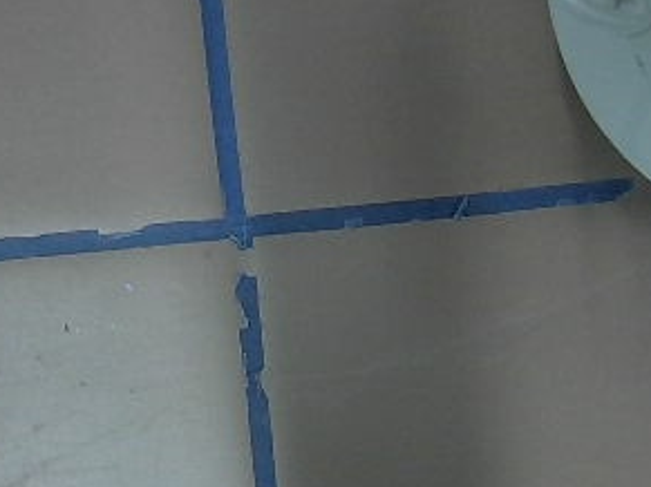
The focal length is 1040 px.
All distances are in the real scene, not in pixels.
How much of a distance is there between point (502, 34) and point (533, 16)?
0.016m

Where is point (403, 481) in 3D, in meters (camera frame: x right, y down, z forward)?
(0.037, 0.112, 0.479)

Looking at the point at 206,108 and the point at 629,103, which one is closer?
the point at 629,103

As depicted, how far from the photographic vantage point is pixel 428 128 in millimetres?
477

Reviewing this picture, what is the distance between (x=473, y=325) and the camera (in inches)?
18.90

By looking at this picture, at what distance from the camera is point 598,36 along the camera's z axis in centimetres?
39.8

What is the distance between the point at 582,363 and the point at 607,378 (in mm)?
14

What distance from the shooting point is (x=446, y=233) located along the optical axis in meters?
0.478

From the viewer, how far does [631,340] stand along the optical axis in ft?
1.593

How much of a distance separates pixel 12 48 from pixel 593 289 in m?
0.283

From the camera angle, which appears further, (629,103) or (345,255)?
(345,255)

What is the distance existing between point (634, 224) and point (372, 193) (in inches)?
4.85

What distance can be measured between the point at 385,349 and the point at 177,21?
17.4cm

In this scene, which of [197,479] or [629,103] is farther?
[197,479]

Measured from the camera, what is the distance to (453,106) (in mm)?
477

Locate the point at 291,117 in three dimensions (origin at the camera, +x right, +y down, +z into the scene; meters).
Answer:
(-0.015, -0.056, 0.472)

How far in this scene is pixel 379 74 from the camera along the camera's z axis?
1.558 ft

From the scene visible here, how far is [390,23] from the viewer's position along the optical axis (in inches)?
18.69

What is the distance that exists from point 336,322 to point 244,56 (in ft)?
0.413

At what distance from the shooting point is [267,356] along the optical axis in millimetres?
473

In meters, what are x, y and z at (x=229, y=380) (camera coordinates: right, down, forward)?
(-0.044, 0.063, 0.472)
